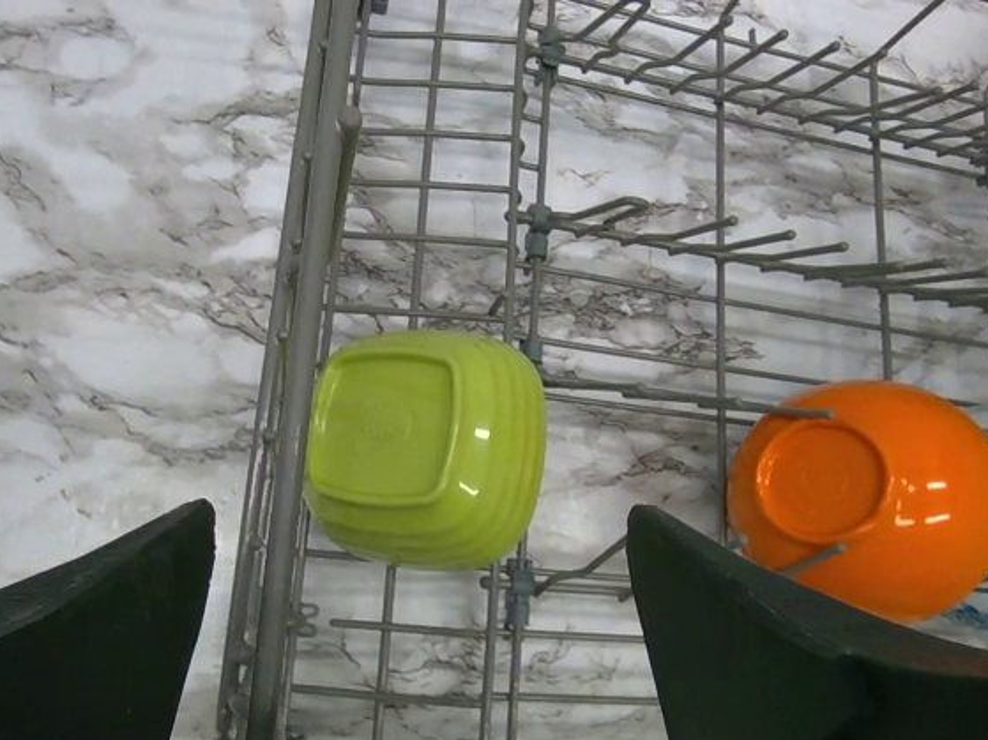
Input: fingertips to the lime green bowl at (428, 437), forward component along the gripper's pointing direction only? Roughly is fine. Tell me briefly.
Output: The lime green bowl at (428, 437): 82 millimetres.
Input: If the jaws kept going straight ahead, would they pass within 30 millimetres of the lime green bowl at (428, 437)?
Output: No
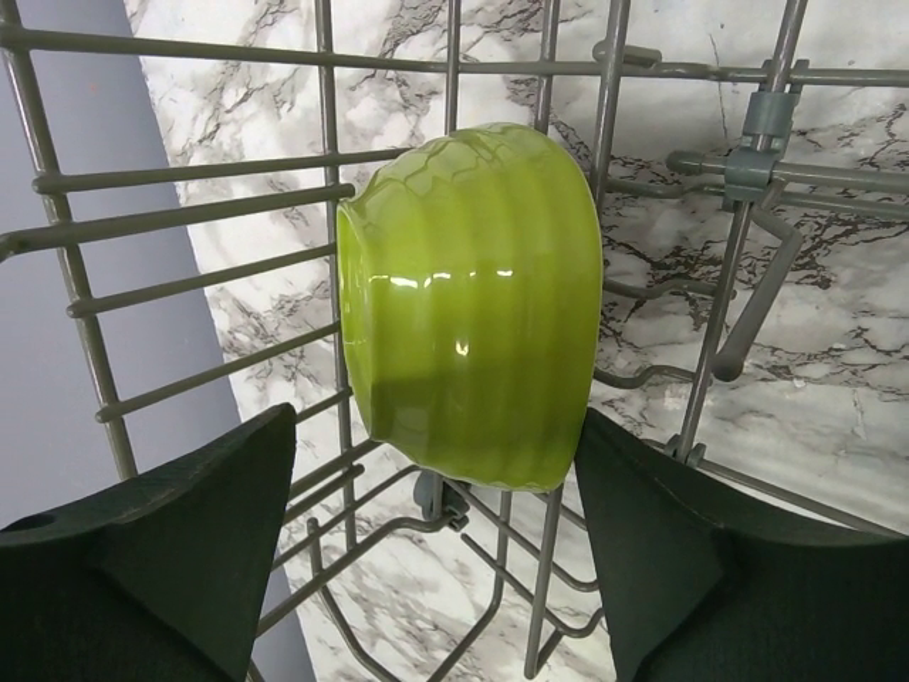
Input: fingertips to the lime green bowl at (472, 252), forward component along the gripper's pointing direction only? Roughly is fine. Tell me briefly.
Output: The lime green bowl at (472, 252): 9 millimetres.
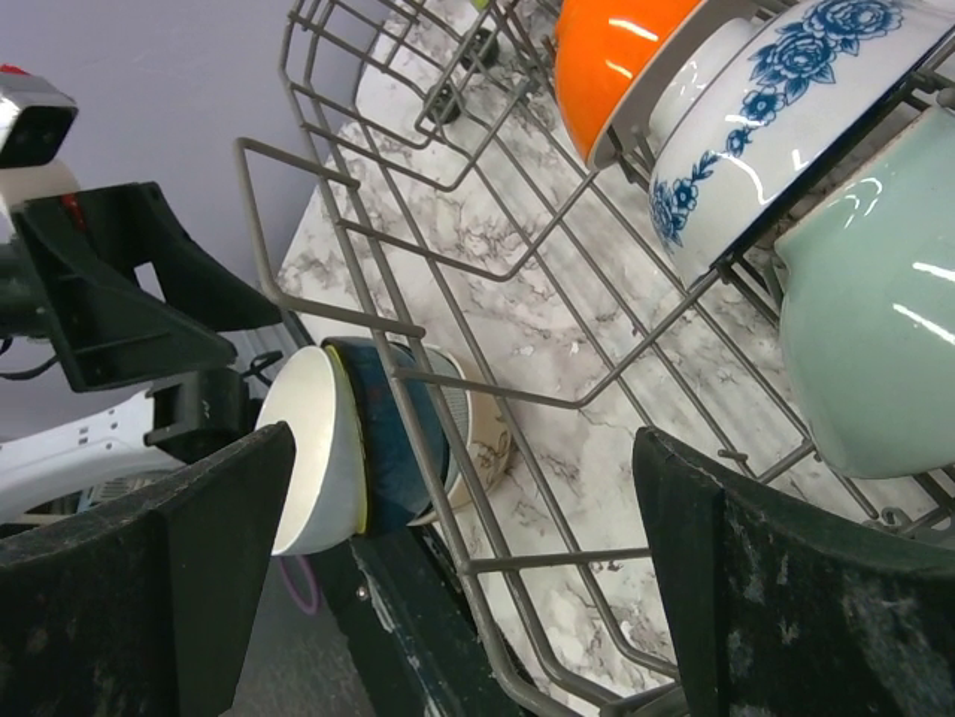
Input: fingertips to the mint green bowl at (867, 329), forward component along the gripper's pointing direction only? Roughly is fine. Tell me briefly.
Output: The mint green bowl at (867, 329): 19 millimetres.
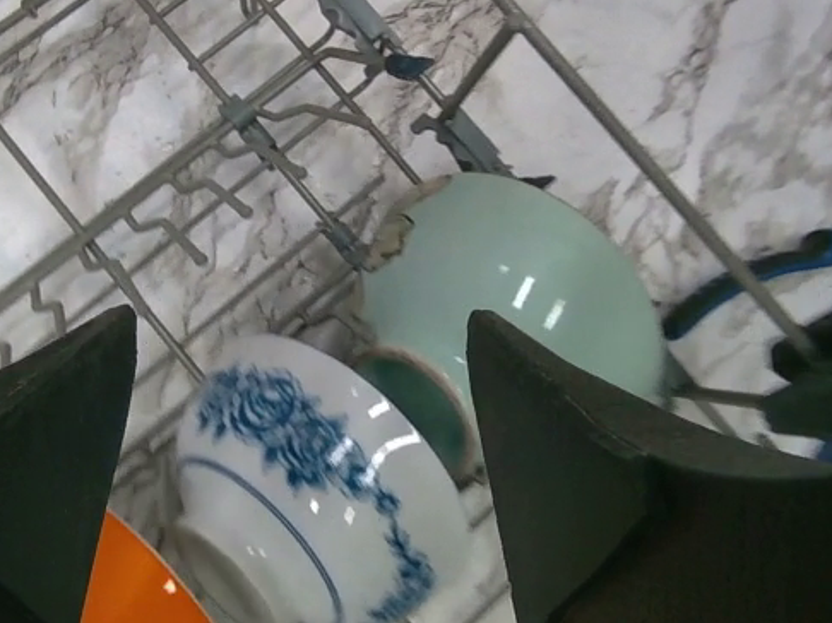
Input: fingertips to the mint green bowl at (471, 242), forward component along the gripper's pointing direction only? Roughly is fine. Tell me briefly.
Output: The mint green bowl at (471, 242): 56 millimetres.
